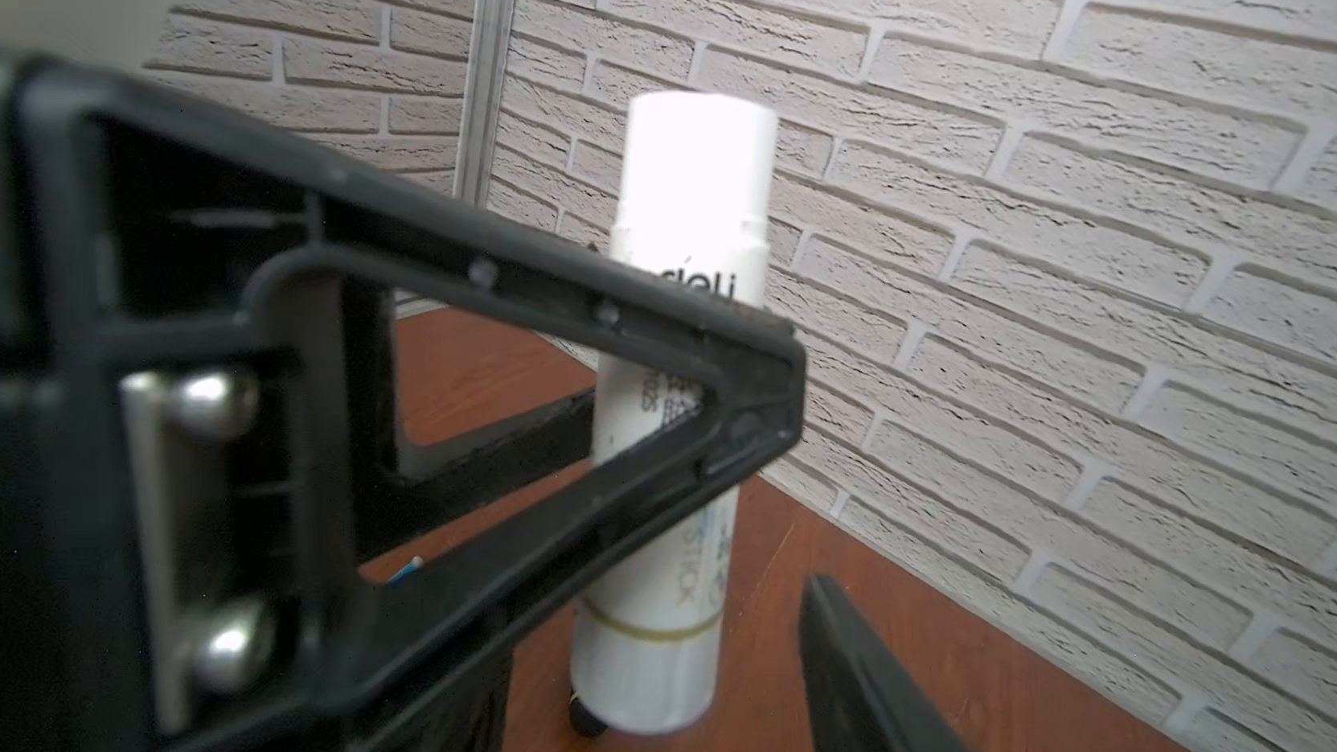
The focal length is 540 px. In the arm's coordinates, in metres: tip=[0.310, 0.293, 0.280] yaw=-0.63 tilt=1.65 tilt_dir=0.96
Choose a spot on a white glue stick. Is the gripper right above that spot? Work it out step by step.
White glue stick: at (690, 232)
Going straight down, the gripper lands at: (648, 608)
Offset right in the image: about -0.008 m (measured parallel to the ground, though from here the point appears right of the landing spot)
Offset up in the image: about 0.006 m
Image right, in the arm's axes = (cos(yaw), sin(yaw)) = (cos(-0.63), sin(-0.63)) = (0.808, -0.589)
Image up, in the arm's axes = (-sin(yaw), cos(yaw)) = (0.589, 0.808)
Move = offset right * image right + offset up * image up = -0.008 * (0.808, -0.589) + 0.006 * (0.589, 0.808) = (-0.003, 0.010) m
Target = tip + move = (0.310, 0.293) + (-0.003, 0.010) = (0.307, 0.303) m
Length of the move = sqrt((-0.003)^2 + 0.010^2) = 0.010 m
Lined up (within 0.02 m)? 0.010 < 0.02, so yes
